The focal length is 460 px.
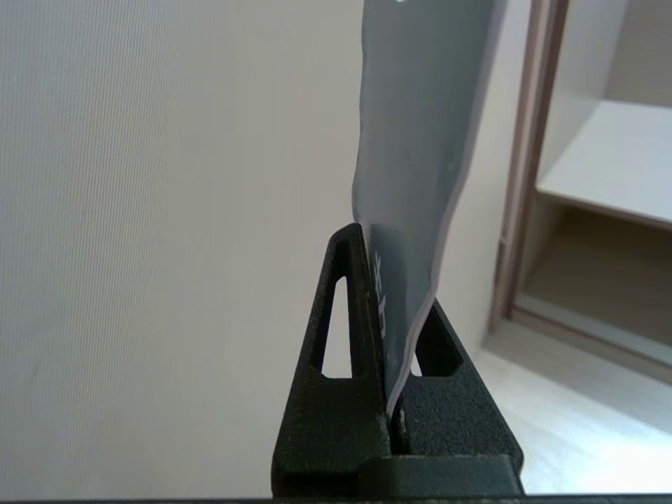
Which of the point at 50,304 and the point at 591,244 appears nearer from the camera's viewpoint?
the point at 50,304

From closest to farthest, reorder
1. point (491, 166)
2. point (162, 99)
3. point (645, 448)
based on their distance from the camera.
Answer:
1. point (162, 99)
2. point (491, 166)
3. point (645, 448)

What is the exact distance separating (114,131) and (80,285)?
0.087 meters

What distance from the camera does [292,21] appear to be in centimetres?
33.3

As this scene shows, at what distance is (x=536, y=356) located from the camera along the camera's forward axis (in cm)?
116.2

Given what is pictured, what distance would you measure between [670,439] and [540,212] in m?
0.563

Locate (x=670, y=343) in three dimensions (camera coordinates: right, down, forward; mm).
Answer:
(790, 217, 1095)

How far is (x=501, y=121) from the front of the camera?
75.1 centimetres

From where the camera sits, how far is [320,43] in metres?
0.361

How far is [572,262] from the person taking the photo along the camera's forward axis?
1295 millimetres

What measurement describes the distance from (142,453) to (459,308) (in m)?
0.649

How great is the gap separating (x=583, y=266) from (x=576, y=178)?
407 millimetres

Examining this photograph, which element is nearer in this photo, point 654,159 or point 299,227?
point 299,227

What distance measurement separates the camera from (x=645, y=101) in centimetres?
113.4

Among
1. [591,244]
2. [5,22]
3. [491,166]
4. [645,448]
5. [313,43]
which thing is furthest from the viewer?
[591,244]

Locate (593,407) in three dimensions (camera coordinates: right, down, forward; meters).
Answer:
(0.593, 0.357, 1.060)

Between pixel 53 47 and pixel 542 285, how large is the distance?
4.132ft

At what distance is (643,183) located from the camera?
37.46 inches

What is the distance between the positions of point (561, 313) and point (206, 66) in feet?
3.781

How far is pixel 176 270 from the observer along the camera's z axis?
11.96 inches

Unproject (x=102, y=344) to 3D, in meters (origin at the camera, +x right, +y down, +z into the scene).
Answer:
(-0.140, 0.056, 0.272)

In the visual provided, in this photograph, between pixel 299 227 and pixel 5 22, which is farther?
pixel 299 227

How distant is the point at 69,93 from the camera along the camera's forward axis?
22.3cm
